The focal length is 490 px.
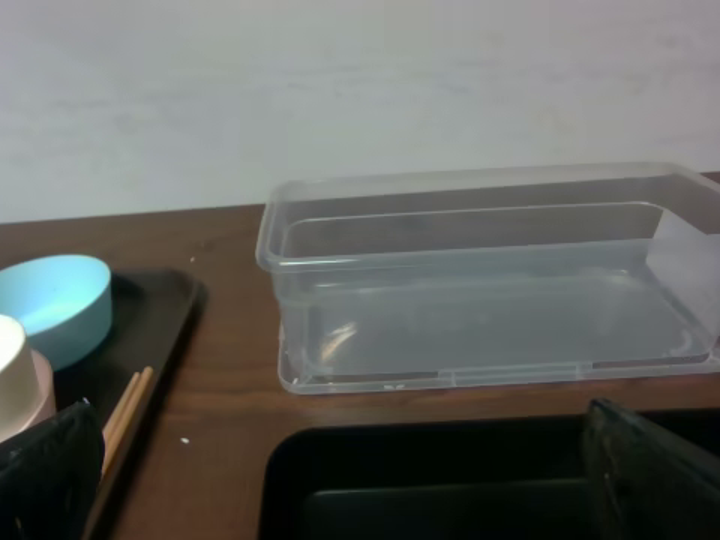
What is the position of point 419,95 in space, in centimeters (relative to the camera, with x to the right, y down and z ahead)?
(6.7, -19.9, 55.7)

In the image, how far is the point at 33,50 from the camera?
499 mm

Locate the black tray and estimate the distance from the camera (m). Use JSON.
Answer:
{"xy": [456, 480], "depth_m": 0.265}

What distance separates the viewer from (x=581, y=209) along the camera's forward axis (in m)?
0.41

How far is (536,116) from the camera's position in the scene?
22.85 inches

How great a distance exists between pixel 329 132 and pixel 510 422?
413mm

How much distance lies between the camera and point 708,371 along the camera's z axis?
0.34 meters

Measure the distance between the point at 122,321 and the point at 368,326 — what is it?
223 mm

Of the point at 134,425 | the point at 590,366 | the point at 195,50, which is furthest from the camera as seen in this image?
the point at 195,50

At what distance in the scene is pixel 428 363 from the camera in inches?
13.29

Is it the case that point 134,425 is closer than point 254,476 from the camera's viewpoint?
No

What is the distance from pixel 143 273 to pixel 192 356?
5.76 inches

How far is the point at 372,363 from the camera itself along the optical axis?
33.5 centimetres

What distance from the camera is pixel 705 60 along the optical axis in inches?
22.20

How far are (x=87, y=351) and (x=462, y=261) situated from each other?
292mm

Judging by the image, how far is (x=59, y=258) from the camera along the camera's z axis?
40.1cm

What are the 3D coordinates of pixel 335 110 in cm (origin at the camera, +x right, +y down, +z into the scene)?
(-2.9, -18.4, 55.8)
